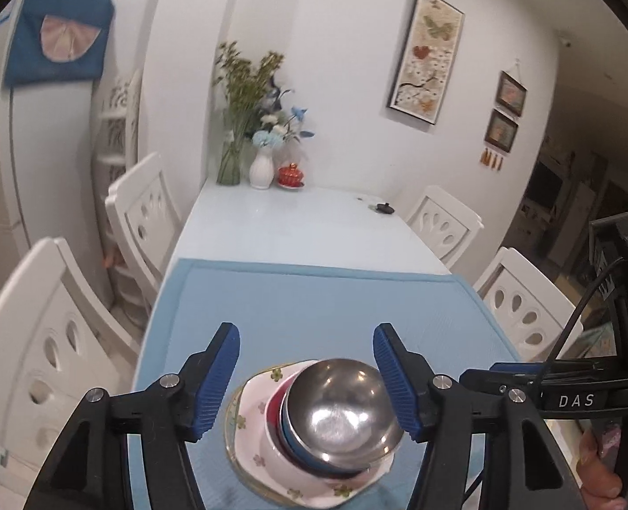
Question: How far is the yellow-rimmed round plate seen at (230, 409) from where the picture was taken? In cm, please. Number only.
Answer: 26.7

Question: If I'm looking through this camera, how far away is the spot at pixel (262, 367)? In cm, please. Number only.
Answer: 36.3

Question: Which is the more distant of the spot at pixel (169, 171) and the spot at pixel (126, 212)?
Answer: spot at pixel (169, 171)

